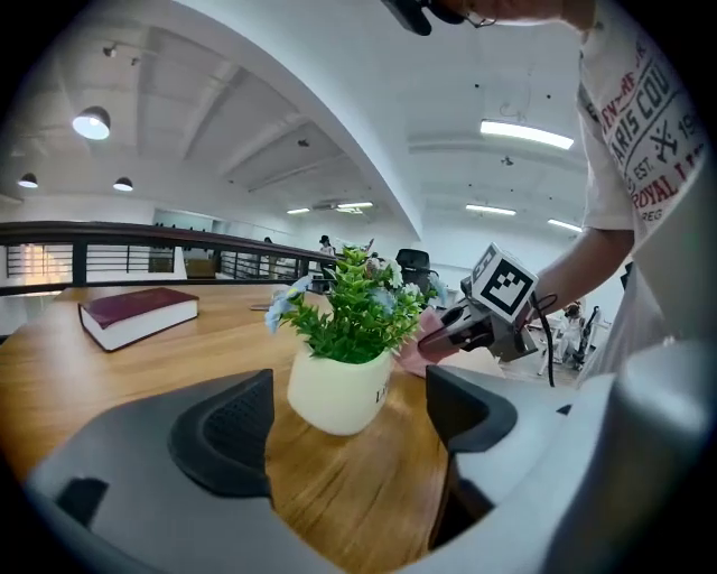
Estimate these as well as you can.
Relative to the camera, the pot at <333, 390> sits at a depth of 12.5 centimeters.
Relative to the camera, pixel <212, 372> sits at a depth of 16.2 centimeters.
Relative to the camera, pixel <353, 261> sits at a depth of 14.8 centimeters.
